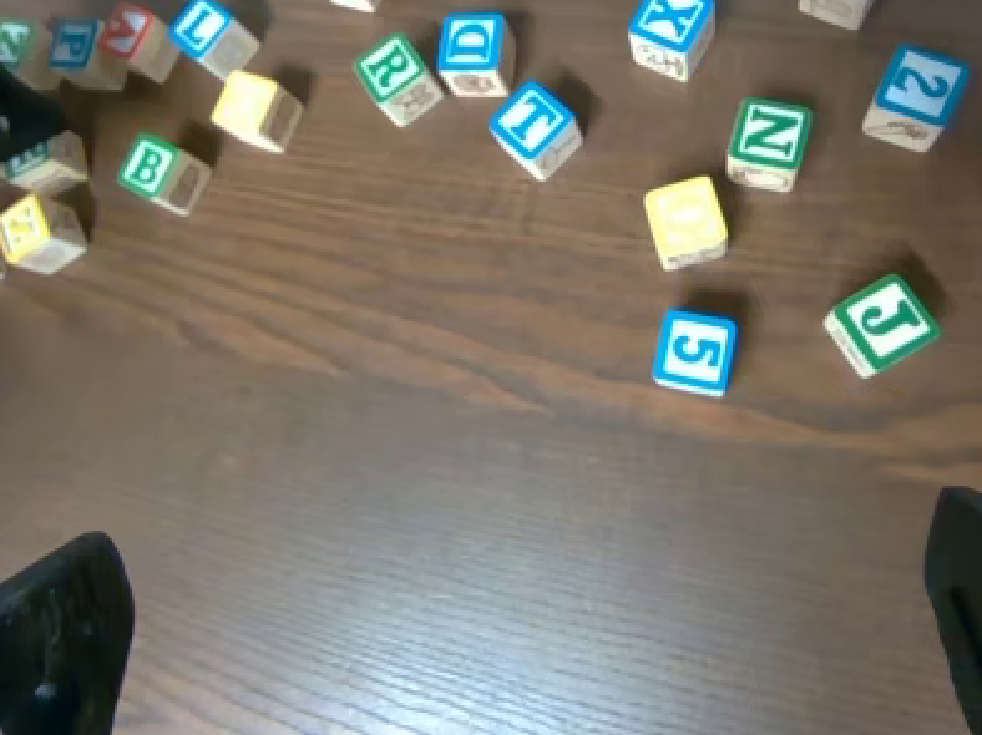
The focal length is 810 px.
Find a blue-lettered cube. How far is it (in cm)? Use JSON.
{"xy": [671, 26], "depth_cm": 36.9}
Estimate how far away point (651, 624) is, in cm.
34.8
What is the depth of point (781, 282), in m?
0.36
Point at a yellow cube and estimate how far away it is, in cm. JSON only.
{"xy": [684, 203], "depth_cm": 35.1}
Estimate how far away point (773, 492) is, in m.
0.35
